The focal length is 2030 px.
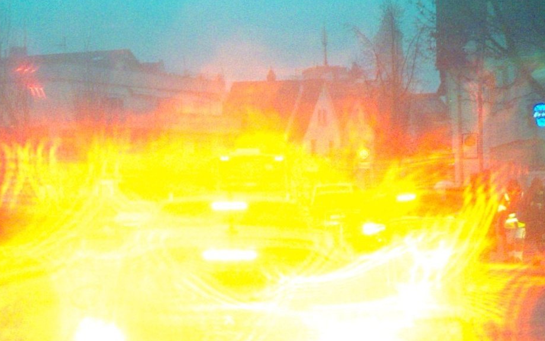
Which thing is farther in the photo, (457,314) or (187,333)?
(457,314)

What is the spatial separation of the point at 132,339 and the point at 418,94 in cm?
3274

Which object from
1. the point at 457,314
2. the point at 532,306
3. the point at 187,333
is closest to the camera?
the point at 187,333

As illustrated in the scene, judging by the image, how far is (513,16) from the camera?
1430cm

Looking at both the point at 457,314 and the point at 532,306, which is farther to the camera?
the point at 532,306

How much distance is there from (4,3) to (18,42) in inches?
39.6

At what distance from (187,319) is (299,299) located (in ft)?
1.73

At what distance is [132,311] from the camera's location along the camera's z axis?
954 centimetres

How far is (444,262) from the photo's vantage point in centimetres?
2156

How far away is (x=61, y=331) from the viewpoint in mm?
9473

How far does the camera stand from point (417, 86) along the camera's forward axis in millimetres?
41655

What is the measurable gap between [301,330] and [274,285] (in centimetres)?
26

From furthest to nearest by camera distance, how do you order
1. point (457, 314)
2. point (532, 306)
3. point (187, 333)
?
point (532, 306) → point (457, 314) → point (187, 333)

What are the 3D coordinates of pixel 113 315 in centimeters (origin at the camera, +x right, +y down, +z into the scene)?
(-92, 83, 1170)

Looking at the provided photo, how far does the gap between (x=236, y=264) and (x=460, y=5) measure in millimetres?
5151

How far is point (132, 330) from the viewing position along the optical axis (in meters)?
9.55

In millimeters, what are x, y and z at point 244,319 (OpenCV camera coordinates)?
(-130, 692, 9435)

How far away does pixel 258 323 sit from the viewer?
9.46 meters

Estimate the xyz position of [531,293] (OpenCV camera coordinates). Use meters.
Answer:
(5.15, 2.42, 40.20)

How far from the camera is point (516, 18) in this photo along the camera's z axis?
14292 mm

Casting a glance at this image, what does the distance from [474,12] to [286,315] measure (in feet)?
18.1

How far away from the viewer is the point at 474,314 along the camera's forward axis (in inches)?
850
